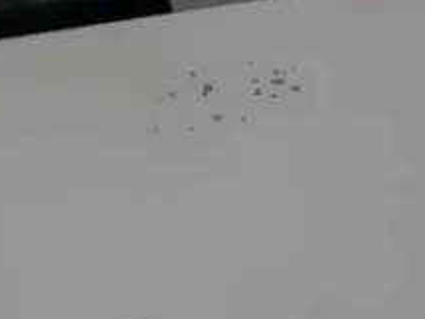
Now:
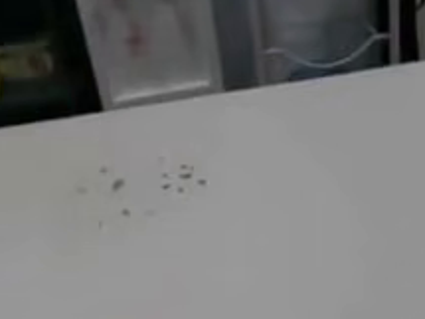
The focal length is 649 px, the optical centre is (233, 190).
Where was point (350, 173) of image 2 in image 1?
out of view
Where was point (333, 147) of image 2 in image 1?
out of view
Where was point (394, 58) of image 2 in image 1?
out of view
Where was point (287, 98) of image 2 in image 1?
out of view
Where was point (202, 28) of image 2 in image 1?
out of view
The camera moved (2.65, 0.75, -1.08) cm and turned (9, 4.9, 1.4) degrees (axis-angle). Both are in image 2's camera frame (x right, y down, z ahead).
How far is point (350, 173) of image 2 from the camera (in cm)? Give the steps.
In image 1: out of view, so can't triangulate
Estimated depth ≈ 48.6 cm
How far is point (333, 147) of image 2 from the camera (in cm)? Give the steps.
In image 1: out of view, so can't triangulate
Estimated depth ≈ 52.2 cm
